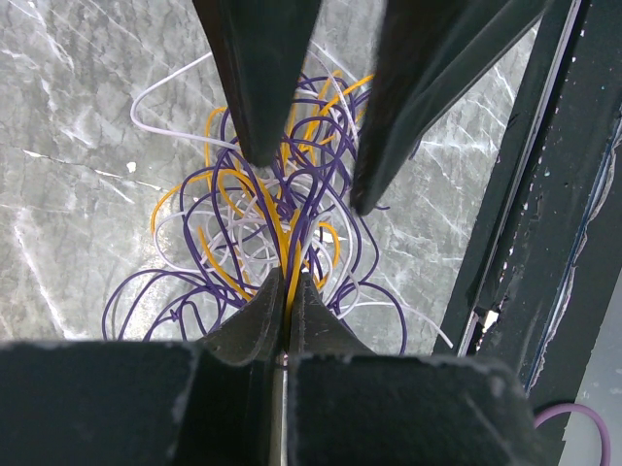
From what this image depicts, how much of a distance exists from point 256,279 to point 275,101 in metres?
0.16

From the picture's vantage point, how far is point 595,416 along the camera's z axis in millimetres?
354

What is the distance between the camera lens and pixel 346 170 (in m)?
0.27

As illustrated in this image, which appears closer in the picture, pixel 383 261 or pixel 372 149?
pixel 372 149

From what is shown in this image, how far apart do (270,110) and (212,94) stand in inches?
5.77

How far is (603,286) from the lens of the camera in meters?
0.34

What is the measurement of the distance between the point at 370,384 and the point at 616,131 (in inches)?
15.45

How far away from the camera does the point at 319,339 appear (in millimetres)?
82

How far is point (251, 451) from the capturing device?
63mm

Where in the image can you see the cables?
(244, 244)

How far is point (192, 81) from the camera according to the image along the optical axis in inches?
9.60

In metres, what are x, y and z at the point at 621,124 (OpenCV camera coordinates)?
(0.261, -0.093, 0.315)

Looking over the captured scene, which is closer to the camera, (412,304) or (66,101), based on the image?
(66,101)

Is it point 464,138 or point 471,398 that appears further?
point 464,138

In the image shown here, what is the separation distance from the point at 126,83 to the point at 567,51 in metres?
0.33

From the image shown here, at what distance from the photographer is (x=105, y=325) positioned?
0.25m

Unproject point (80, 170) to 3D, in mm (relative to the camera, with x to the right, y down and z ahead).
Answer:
(-144, -41, 237)

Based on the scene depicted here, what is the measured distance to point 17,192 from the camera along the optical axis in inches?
9.12
